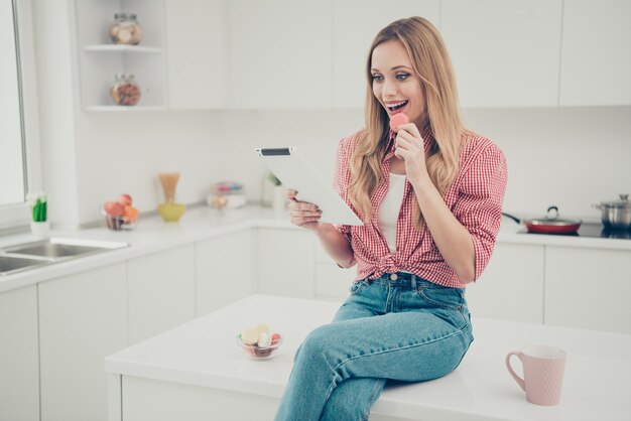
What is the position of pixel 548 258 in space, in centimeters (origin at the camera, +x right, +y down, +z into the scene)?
(101, 21, 321)

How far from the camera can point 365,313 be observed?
1720 millimetres

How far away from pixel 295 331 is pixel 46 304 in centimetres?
111

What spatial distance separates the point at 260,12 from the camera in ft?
12.8

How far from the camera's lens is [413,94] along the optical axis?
180cm

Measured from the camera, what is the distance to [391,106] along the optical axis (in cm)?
182

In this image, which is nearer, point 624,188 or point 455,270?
point 455,270

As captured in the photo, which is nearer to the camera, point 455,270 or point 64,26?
point 455,270

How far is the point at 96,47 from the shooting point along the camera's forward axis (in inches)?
128

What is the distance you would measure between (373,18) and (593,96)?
1090mm

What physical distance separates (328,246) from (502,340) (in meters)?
0.49

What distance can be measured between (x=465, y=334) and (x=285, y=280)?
7.29 ft

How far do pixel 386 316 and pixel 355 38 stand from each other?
234 cm

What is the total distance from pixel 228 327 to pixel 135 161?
202 cm

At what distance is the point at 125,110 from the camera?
3297 mm

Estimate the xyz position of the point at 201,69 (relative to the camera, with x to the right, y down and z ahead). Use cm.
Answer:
(-58, -72, 379)

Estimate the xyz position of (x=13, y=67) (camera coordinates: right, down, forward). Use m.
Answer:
(-1.29, -0.61, 3.18)

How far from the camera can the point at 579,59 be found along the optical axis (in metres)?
3.29

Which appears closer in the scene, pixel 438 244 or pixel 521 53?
pixel 438 244

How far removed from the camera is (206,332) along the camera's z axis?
6.05ft

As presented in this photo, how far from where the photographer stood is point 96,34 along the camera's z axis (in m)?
3.39
